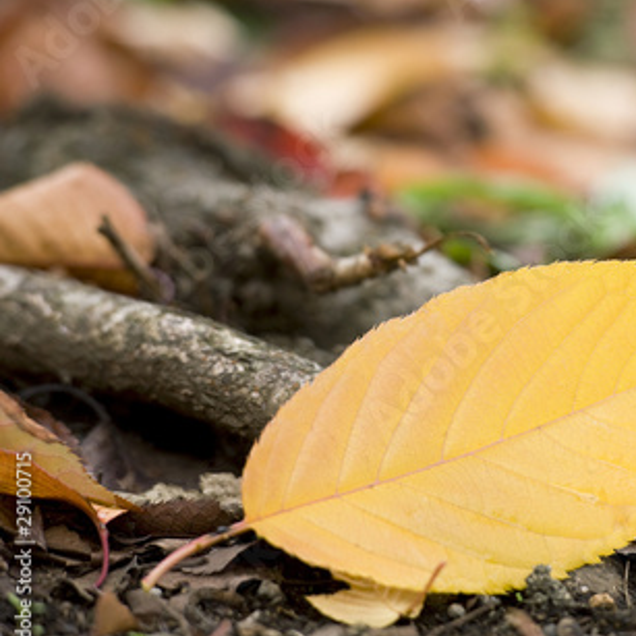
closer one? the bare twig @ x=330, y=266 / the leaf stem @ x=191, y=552 leaf stem
